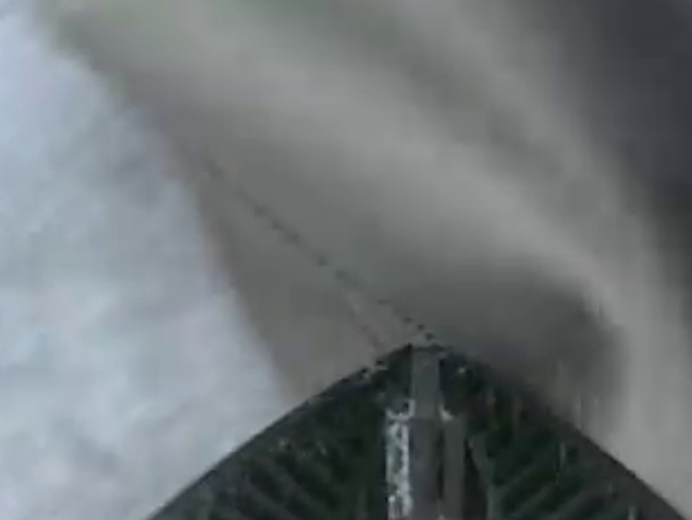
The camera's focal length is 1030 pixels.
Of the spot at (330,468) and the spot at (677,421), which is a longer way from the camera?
the spot at (677,421)
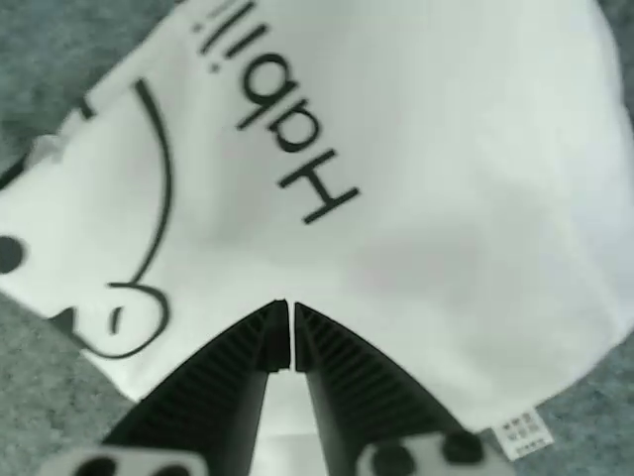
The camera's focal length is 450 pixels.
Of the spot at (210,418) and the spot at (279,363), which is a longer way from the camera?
the spot at (279,363)
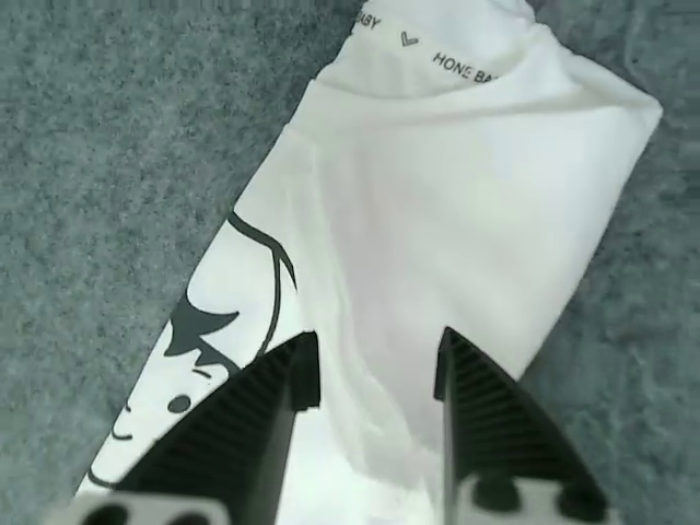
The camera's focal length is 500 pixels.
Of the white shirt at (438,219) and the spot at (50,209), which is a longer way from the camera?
the spot at (50,209)
